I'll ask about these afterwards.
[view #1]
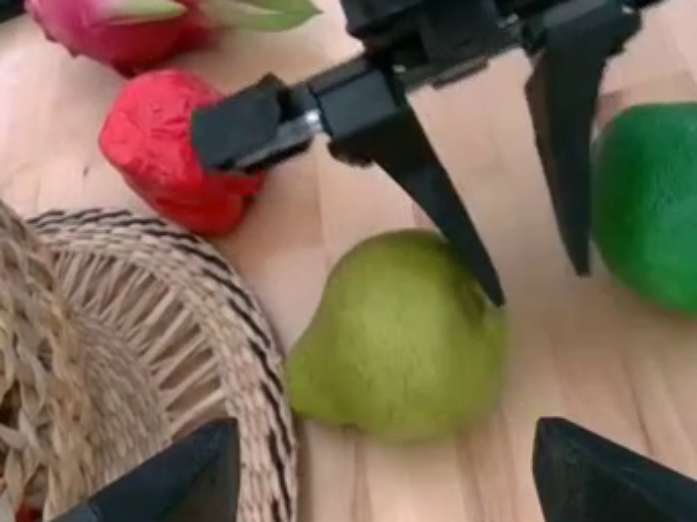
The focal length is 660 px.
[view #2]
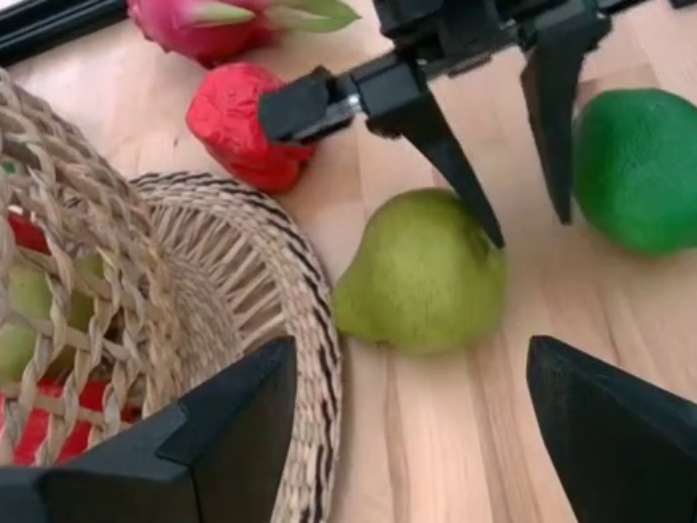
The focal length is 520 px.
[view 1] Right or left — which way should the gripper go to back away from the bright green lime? Left
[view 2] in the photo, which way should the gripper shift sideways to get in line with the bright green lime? Right
